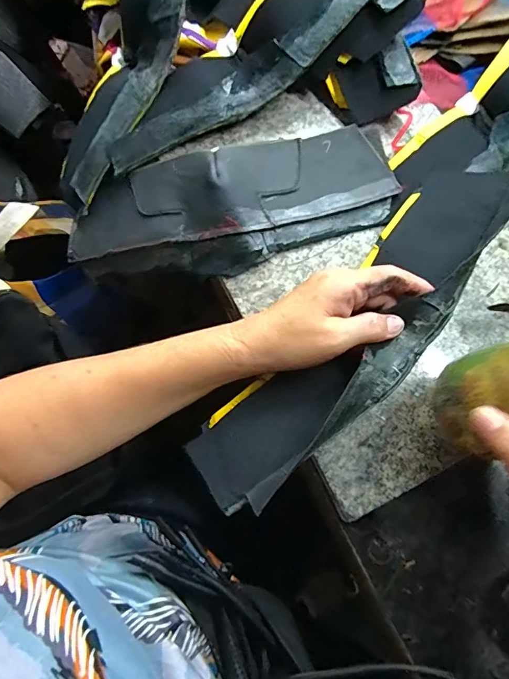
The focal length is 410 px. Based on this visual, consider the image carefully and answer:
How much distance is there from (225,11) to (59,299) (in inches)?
13.30

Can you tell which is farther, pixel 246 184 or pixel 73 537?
pixel 73 537

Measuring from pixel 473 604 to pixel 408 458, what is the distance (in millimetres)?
118

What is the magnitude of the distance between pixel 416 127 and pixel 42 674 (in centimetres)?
50.9

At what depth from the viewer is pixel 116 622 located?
257 millimetres

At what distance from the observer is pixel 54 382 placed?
28.9cm

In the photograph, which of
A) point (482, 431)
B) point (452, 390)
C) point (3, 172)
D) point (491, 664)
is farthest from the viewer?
point (3, 172)

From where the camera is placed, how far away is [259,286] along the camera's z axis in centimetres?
35.3

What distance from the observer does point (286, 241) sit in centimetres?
36.1

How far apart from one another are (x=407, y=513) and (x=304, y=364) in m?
0.15

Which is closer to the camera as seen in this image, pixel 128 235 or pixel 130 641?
pixel 130 641

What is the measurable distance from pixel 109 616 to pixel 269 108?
0.44 metres

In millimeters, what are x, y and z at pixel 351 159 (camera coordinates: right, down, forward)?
(89, -164, 379)

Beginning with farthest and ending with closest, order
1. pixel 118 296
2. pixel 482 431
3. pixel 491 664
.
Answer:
pixel 118 296
pixel 491 664
pixel 482 431

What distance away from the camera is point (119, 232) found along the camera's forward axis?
38.5 cm

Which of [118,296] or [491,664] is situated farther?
[118,296]

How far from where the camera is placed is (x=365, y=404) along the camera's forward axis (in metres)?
0.28

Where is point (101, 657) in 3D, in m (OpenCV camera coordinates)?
(-0.089, 0.184, 0.231)

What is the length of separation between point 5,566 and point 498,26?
625mm

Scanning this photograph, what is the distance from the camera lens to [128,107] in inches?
15.22

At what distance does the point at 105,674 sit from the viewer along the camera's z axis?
0.744 feet

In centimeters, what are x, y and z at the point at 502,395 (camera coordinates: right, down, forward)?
(14.6, 3.3, 24.0)

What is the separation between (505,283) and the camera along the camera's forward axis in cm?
36.4
